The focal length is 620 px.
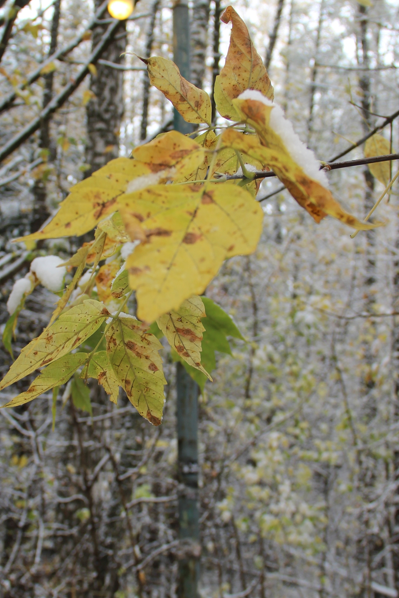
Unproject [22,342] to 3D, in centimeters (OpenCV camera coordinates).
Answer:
(-216, 53, 742)

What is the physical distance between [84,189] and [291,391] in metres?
6.94

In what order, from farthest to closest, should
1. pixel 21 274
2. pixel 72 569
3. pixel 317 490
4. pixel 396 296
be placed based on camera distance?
pixel 317 490
pixel 396 296
pixel 21 274
pixel 72 569

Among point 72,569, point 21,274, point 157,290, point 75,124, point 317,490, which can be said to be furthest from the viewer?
point 75,124

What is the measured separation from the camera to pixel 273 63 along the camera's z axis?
612 inches

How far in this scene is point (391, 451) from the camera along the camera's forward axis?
7.17m

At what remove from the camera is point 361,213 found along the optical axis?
1158 cm

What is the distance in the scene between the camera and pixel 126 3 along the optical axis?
2.74m

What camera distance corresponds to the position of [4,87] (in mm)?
9981

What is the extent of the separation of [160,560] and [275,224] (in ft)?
22.2

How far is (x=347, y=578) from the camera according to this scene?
24.6 feet

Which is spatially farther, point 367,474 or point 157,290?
point 367,474

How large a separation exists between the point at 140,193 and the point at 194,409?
2594 mm

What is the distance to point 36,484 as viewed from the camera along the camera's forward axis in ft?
16.9

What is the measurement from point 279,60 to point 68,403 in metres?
15.9

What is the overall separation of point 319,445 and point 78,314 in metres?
6.69

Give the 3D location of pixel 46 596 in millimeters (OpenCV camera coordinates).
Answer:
(-1053, 2030, 4207)

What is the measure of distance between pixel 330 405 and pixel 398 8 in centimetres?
539

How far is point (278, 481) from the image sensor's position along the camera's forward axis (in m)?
6.34

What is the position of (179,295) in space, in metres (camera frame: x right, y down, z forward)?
(-0.01, 0.00, 0.35)

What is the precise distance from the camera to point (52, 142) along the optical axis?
771 cm

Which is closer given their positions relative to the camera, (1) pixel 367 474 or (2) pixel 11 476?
(2) pixel 11 476
